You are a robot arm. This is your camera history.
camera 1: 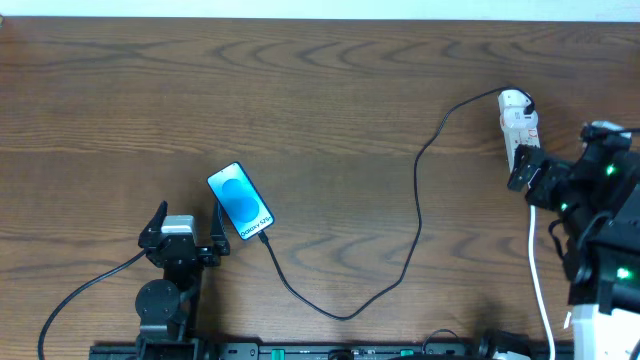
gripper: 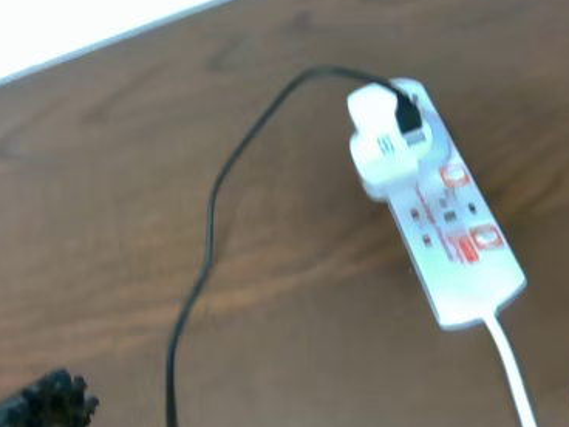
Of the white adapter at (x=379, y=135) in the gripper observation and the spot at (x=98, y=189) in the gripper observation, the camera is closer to the white adapter at (x=379, y=135) in the gripper observation.
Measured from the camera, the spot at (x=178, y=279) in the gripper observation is 414 mm away.
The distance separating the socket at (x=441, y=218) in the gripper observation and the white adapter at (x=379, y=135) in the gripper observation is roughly 75 mm.
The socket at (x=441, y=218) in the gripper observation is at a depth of 358 mm.
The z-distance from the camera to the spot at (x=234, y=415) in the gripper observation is 354 mm.
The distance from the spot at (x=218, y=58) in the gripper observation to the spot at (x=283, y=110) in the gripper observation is 106 mm.
